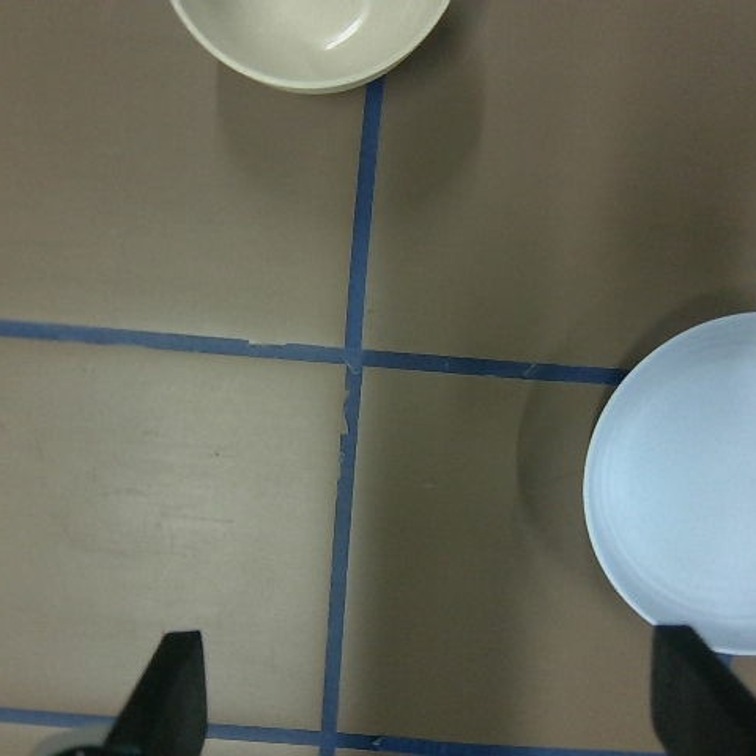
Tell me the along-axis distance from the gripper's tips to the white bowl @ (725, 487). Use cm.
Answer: 27.8 centimeters ahead.
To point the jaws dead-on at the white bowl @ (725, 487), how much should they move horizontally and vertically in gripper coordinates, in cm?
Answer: Move the gripper 20.1 centimeters right and 3.8 centimeters down.
